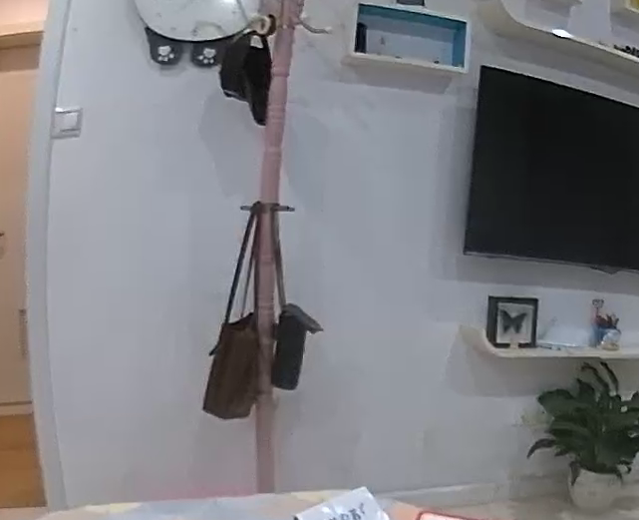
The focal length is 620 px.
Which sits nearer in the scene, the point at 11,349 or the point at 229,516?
the point at 229,516

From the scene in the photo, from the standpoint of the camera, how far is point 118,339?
174.9cm

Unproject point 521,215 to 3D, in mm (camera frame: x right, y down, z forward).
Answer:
(643, -162, 1919)

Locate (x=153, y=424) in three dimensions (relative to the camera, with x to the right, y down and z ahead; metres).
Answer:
(-0.518, 0.473, 1.781)

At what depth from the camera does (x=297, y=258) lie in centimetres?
184.6

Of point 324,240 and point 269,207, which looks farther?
point 324,240

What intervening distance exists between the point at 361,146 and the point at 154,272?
0.714 metres

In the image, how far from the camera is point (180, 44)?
1724mm

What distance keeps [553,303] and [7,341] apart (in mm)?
2701

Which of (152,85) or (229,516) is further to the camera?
(152,85)

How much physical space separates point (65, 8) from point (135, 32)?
0.814ft

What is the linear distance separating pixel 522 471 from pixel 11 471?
2.066m

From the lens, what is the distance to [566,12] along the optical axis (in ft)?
6.512

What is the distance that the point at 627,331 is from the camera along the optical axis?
2125 mm

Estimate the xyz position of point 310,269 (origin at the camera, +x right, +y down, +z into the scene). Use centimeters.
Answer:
(-2.7, 2.9, 185.7)

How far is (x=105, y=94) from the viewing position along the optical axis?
169.6 centimetres

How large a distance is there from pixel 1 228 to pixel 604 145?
2.866 m

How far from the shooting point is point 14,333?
3013 millimetres

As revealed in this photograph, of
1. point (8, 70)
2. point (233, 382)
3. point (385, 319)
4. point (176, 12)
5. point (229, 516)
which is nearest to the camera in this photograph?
point (229, 516)

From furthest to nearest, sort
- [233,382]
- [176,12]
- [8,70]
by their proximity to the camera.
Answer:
[8,70] > [176,12] > [233,382]

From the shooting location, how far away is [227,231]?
1.790m

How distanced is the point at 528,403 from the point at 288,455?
870 mm

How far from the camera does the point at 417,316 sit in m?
1.933
